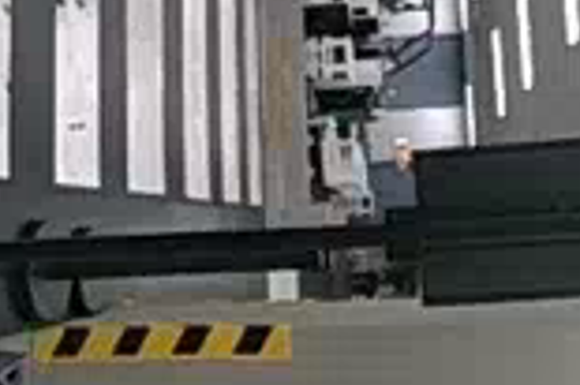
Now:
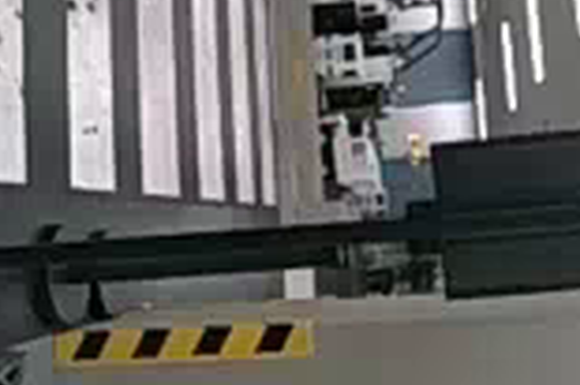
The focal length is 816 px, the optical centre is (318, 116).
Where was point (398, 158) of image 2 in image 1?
[386, 162]
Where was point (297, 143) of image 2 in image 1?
[285, 144]
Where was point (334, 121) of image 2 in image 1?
[323, 123]
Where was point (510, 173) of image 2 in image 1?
[490, 183]
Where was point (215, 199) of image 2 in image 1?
[200, 199]
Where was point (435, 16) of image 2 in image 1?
[427, 21]
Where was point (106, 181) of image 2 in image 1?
[91, 177]
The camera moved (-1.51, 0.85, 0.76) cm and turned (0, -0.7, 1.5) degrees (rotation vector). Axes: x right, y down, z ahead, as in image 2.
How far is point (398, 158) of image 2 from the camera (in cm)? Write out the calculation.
In image 1: (386, 162)
Lens distortion: small
With the camera's turn undone = (386, 162) rotated by (0, 0.7, -1.5) degrees = (397, 160)
Parallax in y = 160 - 158 = 2 px, too small to triangulate
Depth by eye ~ 691.8 cm
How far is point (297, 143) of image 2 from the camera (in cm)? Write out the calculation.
In image 1: (285, 144)
Lens distortion: small
With the camera's turn undone = (285, 144) rotated by (0, 0.7, -1.5) degrees = (296, 145)
Parallax in y = 145 - 143 = 2 px, too small to triangulate
Depth by eye ~ 705.9 cm
